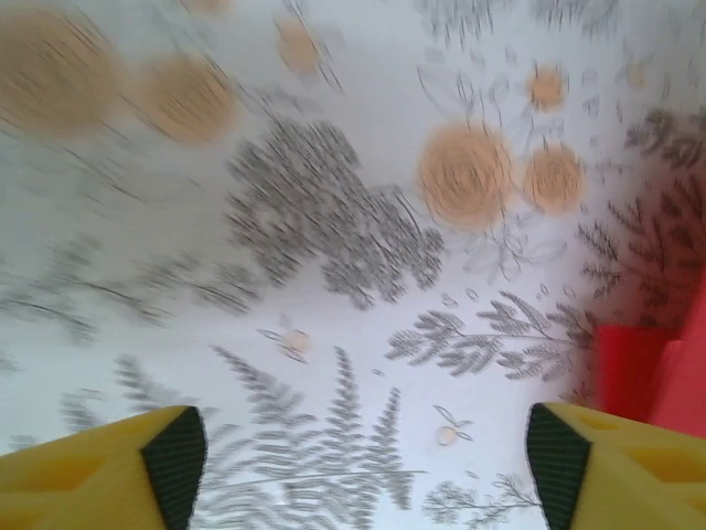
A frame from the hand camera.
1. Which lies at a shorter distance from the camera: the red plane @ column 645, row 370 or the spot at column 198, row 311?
the spot at column 198, row 311
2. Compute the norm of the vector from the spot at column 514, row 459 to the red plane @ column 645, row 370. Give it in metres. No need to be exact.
around 0.07 m
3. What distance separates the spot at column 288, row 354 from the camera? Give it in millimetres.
around 155 mm
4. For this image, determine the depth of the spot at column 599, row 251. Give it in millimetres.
around 191 mm
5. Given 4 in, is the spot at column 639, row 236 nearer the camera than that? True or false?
false
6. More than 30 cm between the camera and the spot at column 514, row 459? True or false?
false
